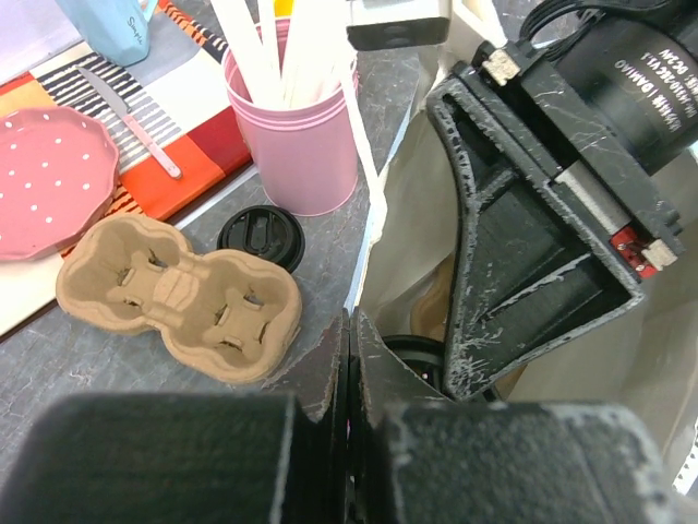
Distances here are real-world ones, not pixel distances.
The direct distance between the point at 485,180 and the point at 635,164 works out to 45 millimeters.
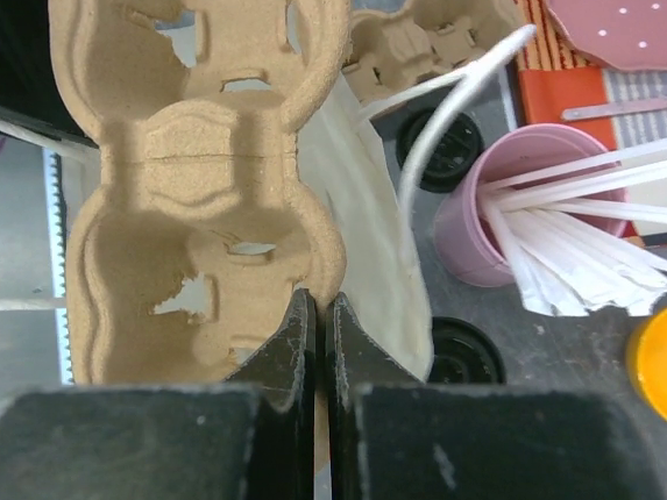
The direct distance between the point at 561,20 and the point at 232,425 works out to 559 millimeters.
